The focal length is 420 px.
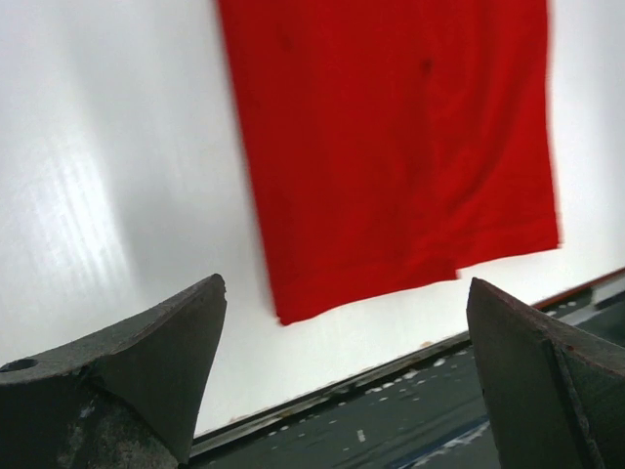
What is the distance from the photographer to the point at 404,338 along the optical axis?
0.273 m

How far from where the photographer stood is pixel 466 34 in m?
0.253

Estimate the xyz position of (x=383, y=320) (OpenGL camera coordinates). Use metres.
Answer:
(0.045, -0.055, -0.266)

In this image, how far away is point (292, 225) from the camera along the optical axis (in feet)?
0.779

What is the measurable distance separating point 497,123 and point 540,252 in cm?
10.5

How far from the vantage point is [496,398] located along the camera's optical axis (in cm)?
11.6

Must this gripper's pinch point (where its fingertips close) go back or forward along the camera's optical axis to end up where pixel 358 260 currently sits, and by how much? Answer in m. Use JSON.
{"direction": "forward", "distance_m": 0.102}

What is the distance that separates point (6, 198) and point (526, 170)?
299 millimetres

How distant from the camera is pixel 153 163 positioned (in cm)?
21.3

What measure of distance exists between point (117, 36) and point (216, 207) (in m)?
0.090

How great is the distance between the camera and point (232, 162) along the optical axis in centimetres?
22.4

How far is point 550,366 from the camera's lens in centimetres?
8.5

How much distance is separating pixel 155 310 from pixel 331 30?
181mm

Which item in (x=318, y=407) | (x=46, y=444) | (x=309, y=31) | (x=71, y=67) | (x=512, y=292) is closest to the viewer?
(x=46, y=444)

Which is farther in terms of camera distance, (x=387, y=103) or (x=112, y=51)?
(x=387, y=103)

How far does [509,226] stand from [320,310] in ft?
0.478

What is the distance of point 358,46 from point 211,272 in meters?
0.147

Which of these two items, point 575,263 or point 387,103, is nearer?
point 387,103

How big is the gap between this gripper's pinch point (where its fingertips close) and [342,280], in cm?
10.1

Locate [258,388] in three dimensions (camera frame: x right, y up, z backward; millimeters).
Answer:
(-31, -89, -245)

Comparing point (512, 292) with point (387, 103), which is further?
point (512, 292)

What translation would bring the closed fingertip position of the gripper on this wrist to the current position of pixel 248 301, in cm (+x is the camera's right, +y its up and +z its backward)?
(-4.6, -1.8, -8.8)

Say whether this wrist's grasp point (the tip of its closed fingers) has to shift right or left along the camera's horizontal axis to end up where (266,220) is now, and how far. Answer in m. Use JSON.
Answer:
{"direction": "left", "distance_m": 0.036}

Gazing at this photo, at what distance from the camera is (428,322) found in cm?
27.7

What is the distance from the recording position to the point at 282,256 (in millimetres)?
237

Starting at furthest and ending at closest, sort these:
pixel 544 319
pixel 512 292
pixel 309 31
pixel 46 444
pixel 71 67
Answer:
pixel 512 292
pixel 309 31
pixel 71 67
pixel 544 319
pixel 46 444

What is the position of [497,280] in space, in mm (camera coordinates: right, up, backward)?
(133, -33, -292)
